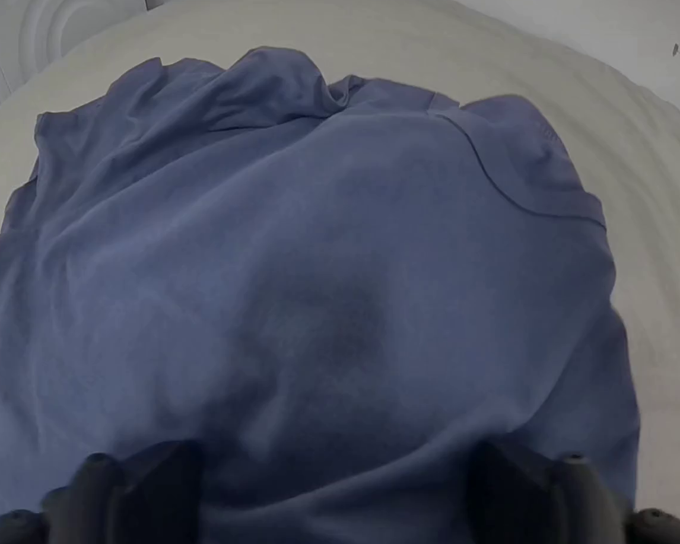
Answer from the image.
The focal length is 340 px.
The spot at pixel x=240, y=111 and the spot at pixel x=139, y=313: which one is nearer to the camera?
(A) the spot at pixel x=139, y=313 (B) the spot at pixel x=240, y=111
A
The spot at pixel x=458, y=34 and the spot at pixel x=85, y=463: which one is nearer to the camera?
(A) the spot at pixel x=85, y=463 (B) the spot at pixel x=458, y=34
A
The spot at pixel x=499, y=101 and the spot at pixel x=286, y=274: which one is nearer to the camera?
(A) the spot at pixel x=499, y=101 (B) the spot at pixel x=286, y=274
B
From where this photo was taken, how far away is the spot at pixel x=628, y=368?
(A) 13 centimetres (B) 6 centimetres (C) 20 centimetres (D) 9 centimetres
A
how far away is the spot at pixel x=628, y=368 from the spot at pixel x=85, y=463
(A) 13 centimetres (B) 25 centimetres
B
